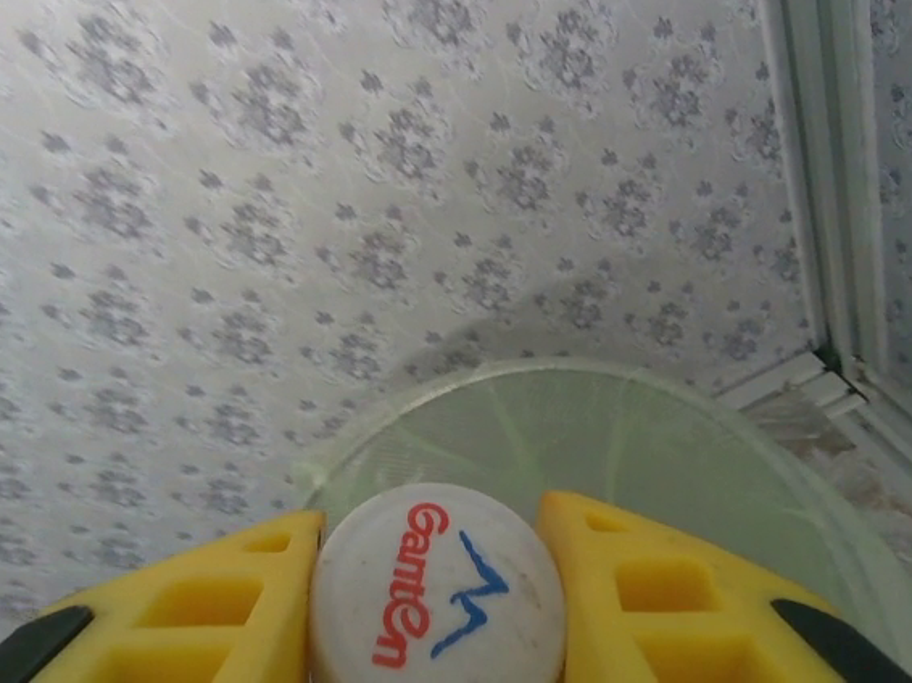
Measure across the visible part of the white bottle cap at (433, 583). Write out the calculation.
True size ≈ 2.8 cm
Opposite edges: (313, 583), (559, 583)
Apparent size = 559 - 313 = 246 px
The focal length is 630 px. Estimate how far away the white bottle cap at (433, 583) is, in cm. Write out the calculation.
Distance = focal length * true size / apparent size = 630 * 2.8 / 246 = 7.2 cm
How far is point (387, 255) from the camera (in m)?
0.444
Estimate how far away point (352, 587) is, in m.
0.070
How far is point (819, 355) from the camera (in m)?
0.584
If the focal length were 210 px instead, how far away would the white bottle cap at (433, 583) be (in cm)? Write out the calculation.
Distance = focal length * true size / apparent size = 210 * 2.8 / 246 = 2.4 cm
